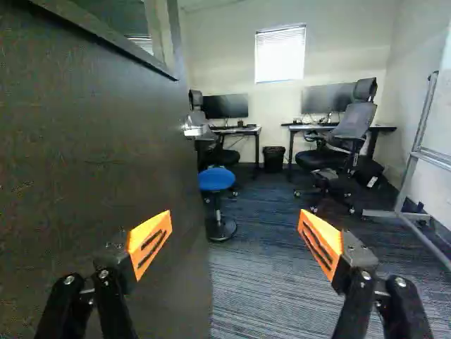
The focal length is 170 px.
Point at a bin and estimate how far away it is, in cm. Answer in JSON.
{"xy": [273, 158], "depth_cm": 278.6}
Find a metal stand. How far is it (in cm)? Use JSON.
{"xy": [416, 148], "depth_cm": 128.1}
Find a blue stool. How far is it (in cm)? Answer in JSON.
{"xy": [216, 179], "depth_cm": 129.5}
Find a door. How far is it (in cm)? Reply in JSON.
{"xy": [91, 141], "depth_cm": 21.2}
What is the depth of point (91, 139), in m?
0.211
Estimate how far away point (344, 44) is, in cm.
223.0
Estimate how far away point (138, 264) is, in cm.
12.7
